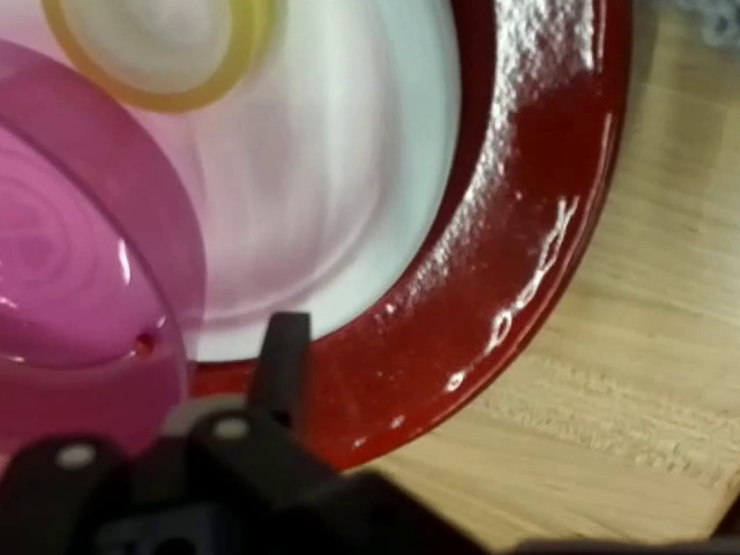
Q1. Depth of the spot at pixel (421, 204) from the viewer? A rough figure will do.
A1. 18cm

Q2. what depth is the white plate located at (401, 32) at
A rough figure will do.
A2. 16cm

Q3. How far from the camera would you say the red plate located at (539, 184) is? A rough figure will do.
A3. 18cm

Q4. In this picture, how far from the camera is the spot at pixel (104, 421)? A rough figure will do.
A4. 23cm

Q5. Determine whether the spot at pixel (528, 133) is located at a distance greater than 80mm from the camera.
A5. yes

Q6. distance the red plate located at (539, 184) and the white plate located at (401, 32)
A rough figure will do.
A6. 4cm

